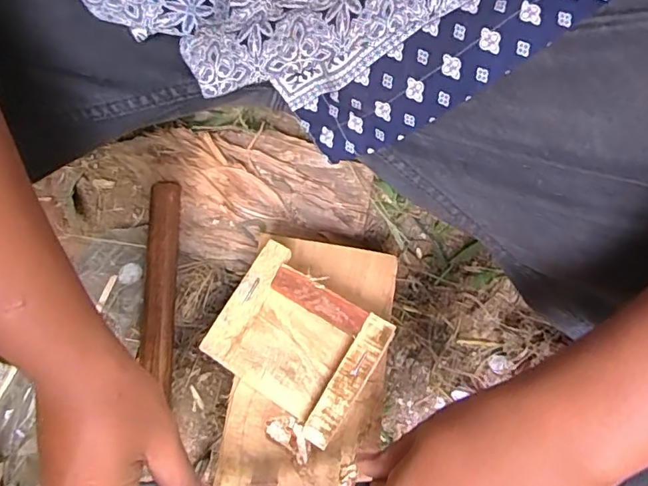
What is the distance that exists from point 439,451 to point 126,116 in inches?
10.78

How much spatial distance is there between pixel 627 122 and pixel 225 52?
0.216 meters

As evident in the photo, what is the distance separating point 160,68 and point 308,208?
0.212 m

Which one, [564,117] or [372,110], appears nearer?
[564,117]

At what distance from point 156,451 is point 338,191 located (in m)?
0.283

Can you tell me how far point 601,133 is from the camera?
27.7 centimetres

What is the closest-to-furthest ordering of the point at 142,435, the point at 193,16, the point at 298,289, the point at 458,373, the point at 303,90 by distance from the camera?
1. the point at 193,16
2. the point at 142,435
3. the point at 303,90
4. the point at 298,289
5. the point at 458,373

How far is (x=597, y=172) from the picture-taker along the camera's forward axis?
281 millimetres

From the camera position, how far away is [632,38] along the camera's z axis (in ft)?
0.886

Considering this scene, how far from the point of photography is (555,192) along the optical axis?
0.961 ft

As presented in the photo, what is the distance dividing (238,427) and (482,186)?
24.9 cm

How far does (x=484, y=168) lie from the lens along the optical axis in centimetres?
31.0

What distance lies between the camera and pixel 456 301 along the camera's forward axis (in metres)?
0.492

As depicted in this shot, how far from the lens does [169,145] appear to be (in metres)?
0.499

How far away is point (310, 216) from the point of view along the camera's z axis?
1.631 feet

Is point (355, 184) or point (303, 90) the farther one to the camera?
point (355, 184)

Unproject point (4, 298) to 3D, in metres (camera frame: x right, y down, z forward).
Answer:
(-0.154, 0.027, 0.249)

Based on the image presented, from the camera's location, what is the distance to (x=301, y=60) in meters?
0.281

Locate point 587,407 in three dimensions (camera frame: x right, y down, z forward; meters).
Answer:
(0.115, 0.072, 0.226)

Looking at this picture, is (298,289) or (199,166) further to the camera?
(199,166)

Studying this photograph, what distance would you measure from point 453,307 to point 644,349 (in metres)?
0.274

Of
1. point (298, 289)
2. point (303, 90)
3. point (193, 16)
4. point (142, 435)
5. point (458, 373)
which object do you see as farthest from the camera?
point (458, 373)

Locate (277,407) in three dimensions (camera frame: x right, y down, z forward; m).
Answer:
(-0.036, 0.126, 0.396)
